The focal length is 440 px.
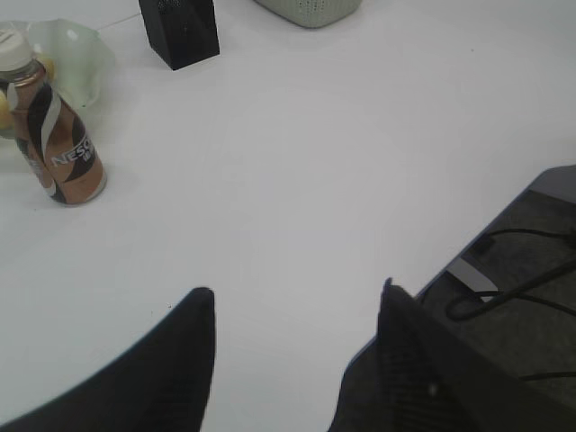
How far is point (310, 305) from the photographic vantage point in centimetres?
38.1

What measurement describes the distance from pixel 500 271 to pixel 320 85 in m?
1.016

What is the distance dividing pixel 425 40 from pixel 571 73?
196 millimetres

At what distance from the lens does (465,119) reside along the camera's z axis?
0.533m

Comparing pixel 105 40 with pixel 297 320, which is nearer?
pixel 297 320

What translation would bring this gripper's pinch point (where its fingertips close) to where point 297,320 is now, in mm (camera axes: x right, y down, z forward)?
(6, 69, 252)

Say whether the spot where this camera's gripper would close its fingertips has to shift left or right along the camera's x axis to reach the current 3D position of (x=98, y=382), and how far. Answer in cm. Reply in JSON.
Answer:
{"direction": "left", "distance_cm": 3.4}

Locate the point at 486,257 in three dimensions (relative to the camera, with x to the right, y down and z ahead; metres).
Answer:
(0.600, 0.172, 1.349)

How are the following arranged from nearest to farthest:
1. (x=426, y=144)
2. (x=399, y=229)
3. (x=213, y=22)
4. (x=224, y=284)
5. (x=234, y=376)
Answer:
1. (x=234, y=376)
2. (x=224, y=284)
3. (x=399, y=229)
4. (x=426, y=144)
5. (x=213, y=22)

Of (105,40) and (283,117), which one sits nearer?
(283,117)

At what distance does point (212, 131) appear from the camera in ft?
1.686

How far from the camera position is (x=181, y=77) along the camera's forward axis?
577 mm

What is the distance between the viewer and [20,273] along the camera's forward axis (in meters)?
0.398

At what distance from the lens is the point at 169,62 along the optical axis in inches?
22.90

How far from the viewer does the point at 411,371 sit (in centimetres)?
9.3

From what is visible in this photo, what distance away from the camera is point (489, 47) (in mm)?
627

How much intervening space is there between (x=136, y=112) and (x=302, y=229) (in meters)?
0.259

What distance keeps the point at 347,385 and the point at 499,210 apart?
0.788 feet

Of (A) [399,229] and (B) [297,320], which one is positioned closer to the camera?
(B) [297,320]

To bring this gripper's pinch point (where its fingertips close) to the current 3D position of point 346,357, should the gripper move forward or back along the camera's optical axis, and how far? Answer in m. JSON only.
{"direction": "forward", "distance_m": 0.233}

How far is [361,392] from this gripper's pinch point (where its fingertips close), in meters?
0.251

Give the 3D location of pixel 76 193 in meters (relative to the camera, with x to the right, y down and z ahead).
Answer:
(-0.205, -0.008, 0.431)

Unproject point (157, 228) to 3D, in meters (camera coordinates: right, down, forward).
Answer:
(-0.126, 0.026, 0.429)

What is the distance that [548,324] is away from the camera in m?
1.207

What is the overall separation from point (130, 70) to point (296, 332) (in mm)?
415

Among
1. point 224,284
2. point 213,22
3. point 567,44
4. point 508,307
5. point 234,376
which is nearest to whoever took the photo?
point 234,376

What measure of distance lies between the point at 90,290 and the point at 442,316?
41.28 inches
